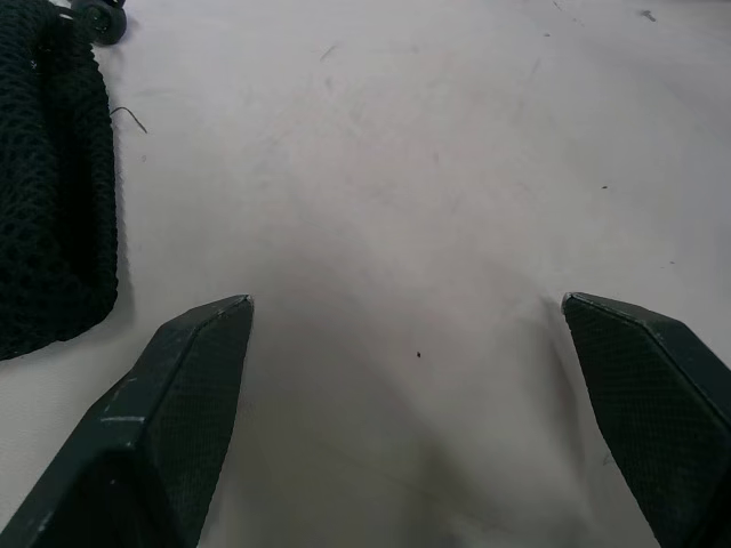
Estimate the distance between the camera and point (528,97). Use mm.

Maybe 151 millimeters.

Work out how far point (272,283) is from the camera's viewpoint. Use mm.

About 112 millimeters from the camera.

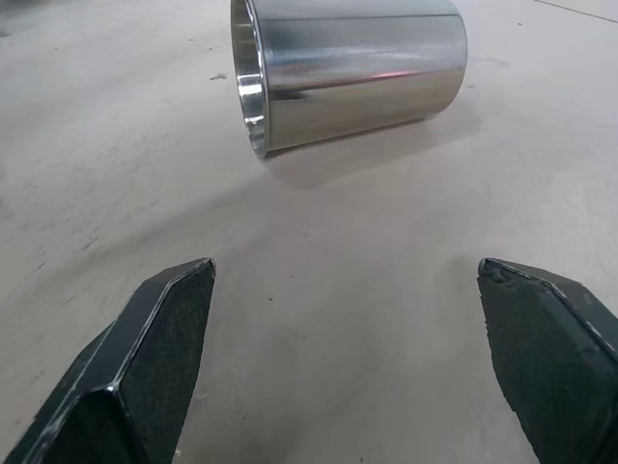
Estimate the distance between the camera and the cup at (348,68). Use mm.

Maybe 133 millimeters.

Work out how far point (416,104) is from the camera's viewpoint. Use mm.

About 153 millimeters from the camera.

